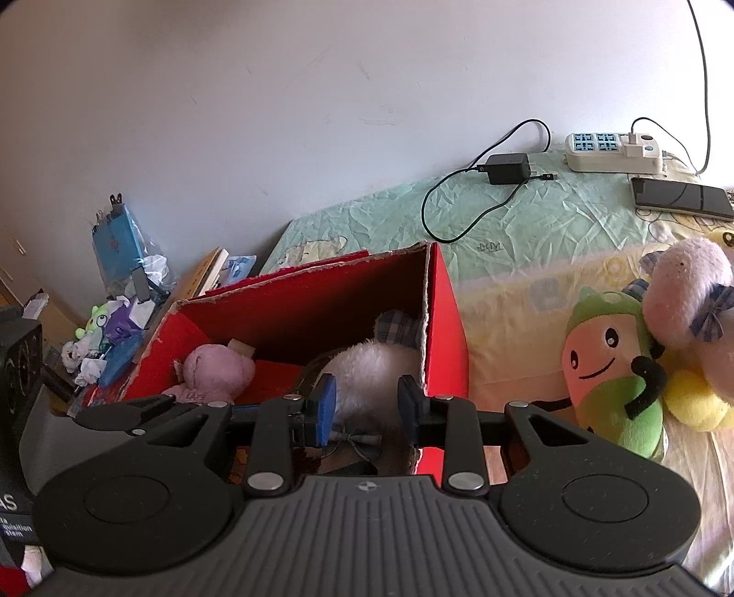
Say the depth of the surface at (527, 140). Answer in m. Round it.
0.51 metres
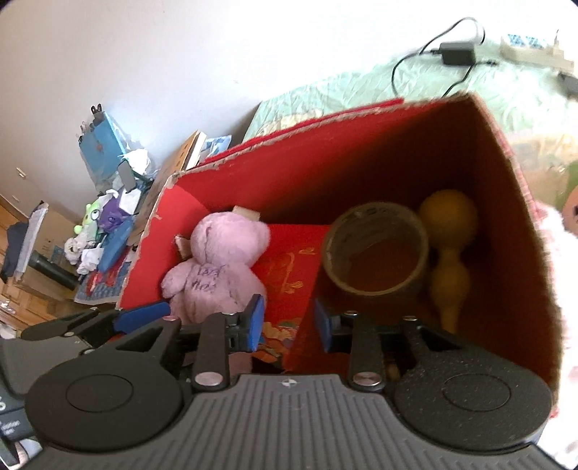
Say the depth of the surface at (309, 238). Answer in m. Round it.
0.24 metres
